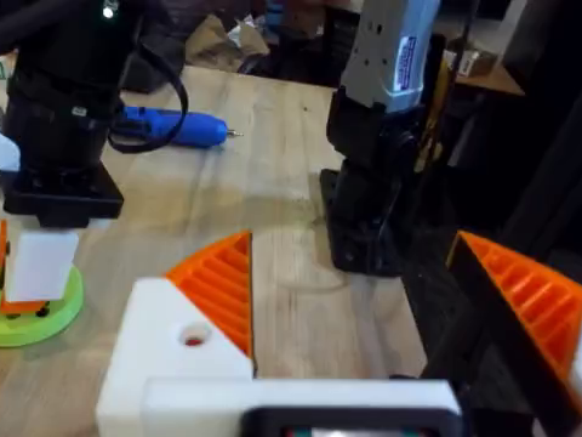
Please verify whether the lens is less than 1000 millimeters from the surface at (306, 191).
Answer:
Yes.
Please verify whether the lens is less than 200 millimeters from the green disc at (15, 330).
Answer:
No.
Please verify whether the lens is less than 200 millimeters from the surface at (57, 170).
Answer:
No.
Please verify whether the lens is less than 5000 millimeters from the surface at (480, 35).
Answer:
Yes.
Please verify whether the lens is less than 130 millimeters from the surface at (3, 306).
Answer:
No.
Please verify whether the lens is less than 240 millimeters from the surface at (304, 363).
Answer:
No.
